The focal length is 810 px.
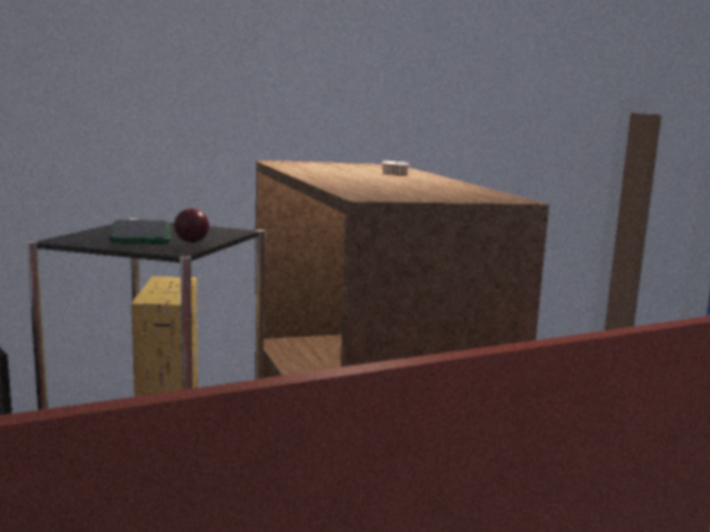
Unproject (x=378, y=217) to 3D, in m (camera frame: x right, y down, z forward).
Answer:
(0.027, -0.054, 0.910)

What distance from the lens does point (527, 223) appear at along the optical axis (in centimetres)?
96.9

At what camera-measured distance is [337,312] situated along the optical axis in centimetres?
147.0

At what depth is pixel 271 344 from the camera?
140.5cm

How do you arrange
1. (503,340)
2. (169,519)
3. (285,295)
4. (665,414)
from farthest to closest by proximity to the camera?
(285,295), (503,340), (665,414), (169,519)

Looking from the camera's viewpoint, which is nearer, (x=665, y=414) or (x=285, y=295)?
(x=665, y=414)

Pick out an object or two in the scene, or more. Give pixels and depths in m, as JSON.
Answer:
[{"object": "ball", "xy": [191, 224], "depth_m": 1.028}, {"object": "phone", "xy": [140, 232], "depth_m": 1.062}]

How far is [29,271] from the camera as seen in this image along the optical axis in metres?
1.01

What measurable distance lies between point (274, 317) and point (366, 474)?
29.33 inches

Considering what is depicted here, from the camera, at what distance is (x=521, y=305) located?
0.99 meters

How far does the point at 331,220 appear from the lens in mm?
1432

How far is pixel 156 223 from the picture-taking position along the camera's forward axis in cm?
113.7

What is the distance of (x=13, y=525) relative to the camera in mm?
575

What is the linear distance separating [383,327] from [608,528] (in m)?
0.35

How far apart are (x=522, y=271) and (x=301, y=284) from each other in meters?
0.55

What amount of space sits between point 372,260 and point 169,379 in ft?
1.03

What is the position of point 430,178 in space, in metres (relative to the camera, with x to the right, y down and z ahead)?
(0.115, -0.133, 1.241)
